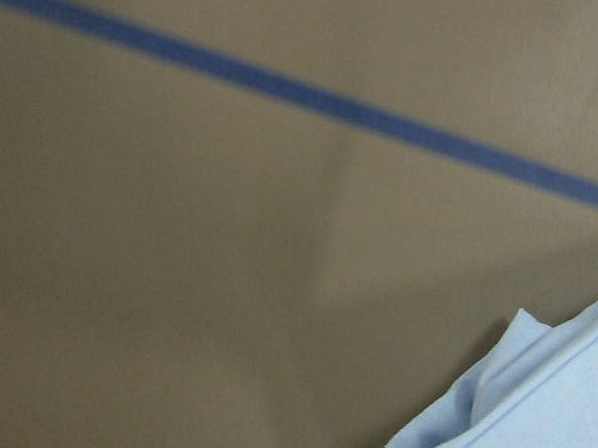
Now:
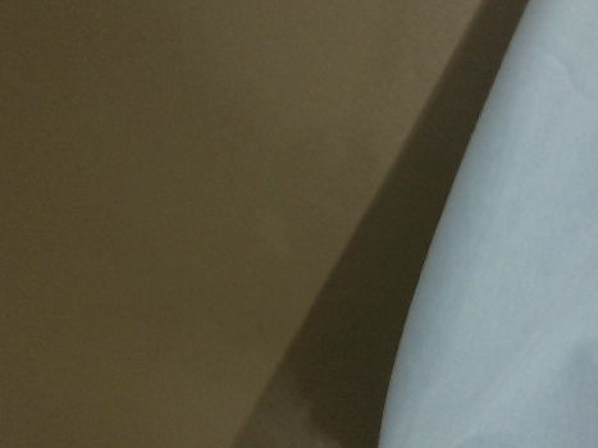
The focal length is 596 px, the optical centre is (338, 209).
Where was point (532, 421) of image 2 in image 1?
out of view
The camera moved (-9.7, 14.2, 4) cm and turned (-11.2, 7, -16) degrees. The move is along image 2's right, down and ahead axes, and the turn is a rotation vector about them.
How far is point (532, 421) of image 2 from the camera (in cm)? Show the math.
Match in image 1: out of view, so can't triangulate
Estimated depth ≈ 19.1 cm
